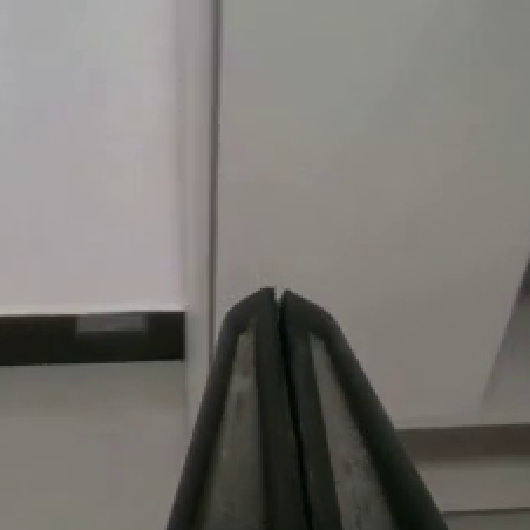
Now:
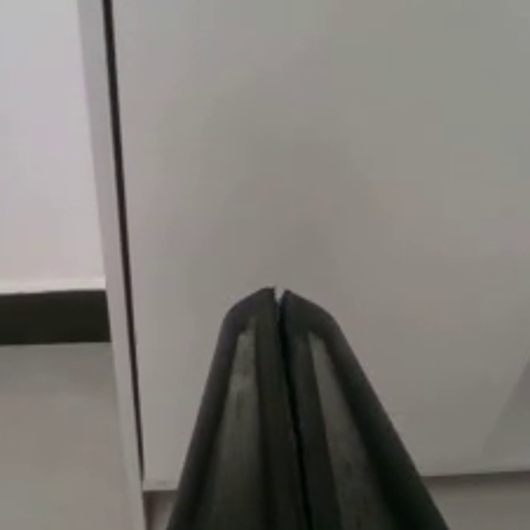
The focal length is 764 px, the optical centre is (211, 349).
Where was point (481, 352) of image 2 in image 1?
[476, 300]
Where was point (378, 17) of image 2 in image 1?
[395, 38]
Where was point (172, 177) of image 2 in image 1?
[260, 149]
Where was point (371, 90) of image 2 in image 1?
[391, 87]
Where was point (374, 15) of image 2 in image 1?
[392, 37]
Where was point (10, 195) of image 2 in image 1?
[94, 227]
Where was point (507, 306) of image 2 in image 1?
[492, 257]
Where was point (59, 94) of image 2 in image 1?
[140, 144]
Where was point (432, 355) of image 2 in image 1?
[440, 301]
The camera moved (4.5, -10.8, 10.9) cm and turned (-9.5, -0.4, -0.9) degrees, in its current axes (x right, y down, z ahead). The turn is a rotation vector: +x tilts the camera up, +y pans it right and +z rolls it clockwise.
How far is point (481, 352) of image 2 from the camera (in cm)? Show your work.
Same point in image 1: (476, 300)
Lens distortion: small
Corrected for the turn = (476, 300) rotated by (9.5, 0.4, 0.9) degrees = (490, 174)
Parallax in y = 174 - 352 = -178 px
Pixels from centre = 174 - 349 = -175 px
Depth = (focal length * move down - pixels from centre * move ahead) / parallax = (764 * (-10.8) - (-175) * 10.9) / (-178) = (-8251.2 - (-1907.5)) / (-178) = -6343.7 / (-178) = 35.6 cm
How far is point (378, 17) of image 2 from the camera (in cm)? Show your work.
Same point in image 1: (395, 38)
Lens distortion: small
Corrected for the turn = (395, 38) rotated by (9.5, 0.4, 0.9) degrees = (423, -119)
Parallax in y = -119 - 17 = -136 px
Pixels from centre = -119 - 349 = -468 px
Depth = (focal length * move down - pixels from centre * move ahead) / parallax = (764 * (-10.8) - (-468) * 10.9) / (-136) = (-8251.2 - (-5101.2)) / (-136) = -3150 / (-136) = 23.2 cm
